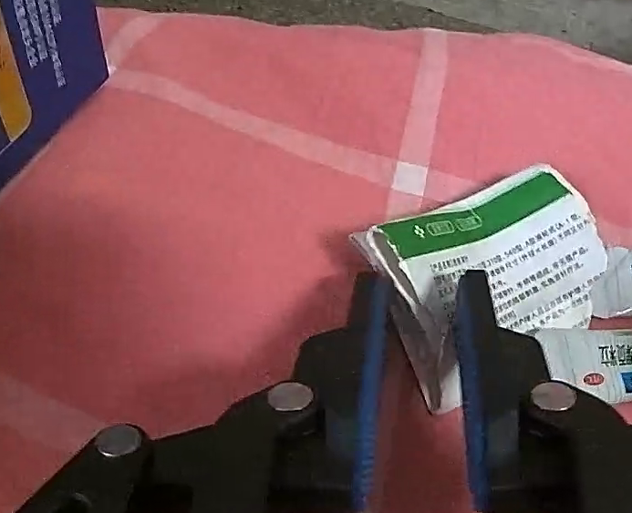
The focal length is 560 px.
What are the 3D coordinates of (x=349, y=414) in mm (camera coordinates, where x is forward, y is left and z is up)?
(84, -5, -24)

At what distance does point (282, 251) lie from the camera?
138 mm

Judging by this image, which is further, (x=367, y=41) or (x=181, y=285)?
(x=367, y=41)

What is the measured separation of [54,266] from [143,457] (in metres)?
0.066

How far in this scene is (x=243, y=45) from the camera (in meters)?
0.178

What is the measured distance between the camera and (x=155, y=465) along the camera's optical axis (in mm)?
76

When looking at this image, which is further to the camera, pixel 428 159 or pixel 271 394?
pixel 428 159

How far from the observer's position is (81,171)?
0.454 ft

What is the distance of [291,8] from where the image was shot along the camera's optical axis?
0.991 metres

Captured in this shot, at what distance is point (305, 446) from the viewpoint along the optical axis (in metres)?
0.080

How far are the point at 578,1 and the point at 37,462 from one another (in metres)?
1.090

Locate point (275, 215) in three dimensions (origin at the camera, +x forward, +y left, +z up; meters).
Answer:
(0.143, 0.010, 0.010)

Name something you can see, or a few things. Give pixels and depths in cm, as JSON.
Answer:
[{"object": "torn white-and-green printed paper leaflet", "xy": [485, 234], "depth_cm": 13.6}]

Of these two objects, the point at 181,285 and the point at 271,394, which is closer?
the point at 271,394

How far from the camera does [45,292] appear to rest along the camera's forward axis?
11.9 cm

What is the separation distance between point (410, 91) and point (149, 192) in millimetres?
91

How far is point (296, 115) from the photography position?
0.541ft

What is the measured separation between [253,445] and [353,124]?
11.4 centimetres
